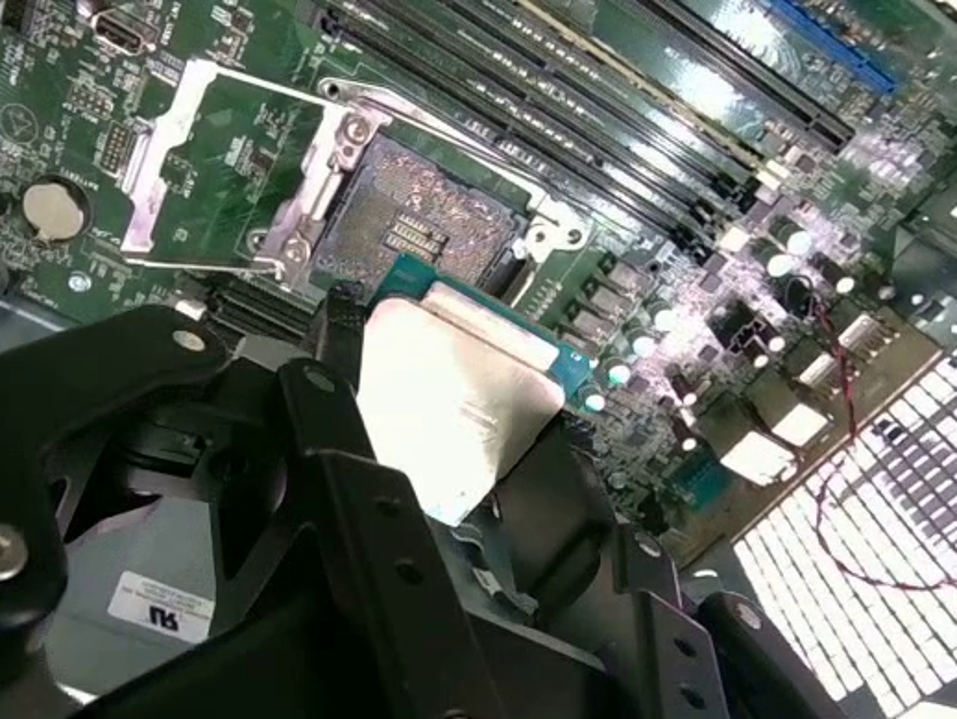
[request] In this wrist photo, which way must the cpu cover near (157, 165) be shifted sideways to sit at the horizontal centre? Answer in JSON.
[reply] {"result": "right"}
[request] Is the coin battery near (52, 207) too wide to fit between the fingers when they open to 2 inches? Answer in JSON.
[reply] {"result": false}
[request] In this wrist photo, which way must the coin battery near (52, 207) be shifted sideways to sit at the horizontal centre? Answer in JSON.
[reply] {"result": "right"}
